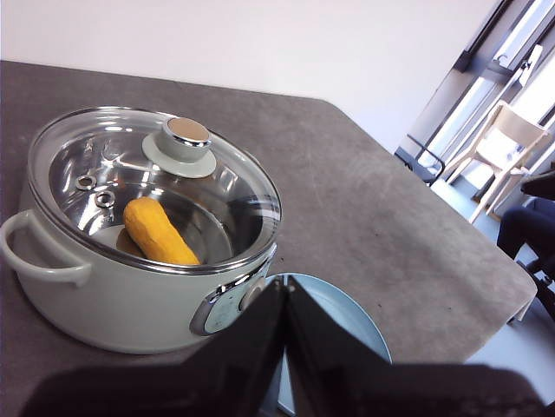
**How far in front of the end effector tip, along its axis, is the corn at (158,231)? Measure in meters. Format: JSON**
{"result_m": 0.243}

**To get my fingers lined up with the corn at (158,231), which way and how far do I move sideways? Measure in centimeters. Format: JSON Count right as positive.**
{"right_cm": -12.4}

